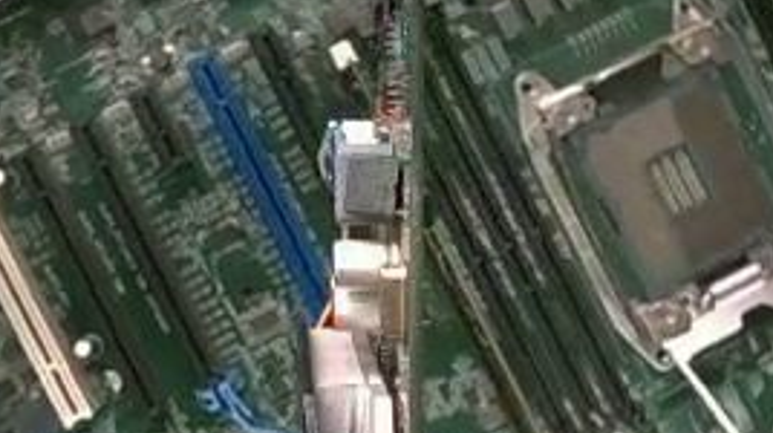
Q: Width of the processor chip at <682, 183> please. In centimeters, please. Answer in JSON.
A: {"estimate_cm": 4.6}
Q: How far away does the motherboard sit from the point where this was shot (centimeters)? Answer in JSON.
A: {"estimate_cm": 35.1}
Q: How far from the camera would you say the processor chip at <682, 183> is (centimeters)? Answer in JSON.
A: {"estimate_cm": 35.4}
